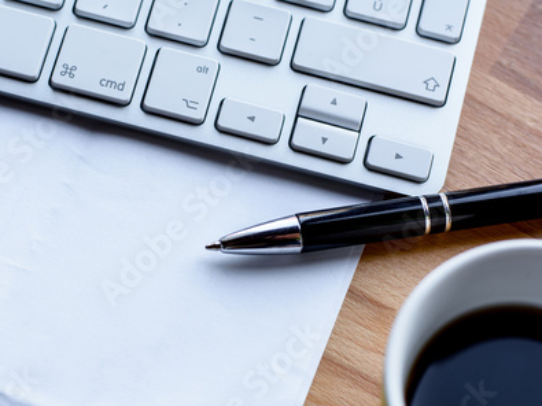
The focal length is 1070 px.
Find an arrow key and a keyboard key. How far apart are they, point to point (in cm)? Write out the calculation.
Arrow key: pixel (398, 159), depth ≈ 26.3 cm
Keyboard key: pixel (373, 61), depth ≈ 26.8 cm
Gap in the image plane ≈ 2.6 cm
Depth gap = 26.8 − 26.3 = 0.5 cm
Total distance = √(gap in the image plane² + depth gap²) = √(2.6² + 0.5²) = 2.6 cm
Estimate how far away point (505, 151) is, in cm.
27.4
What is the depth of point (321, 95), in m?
0.266
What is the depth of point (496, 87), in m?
0.279
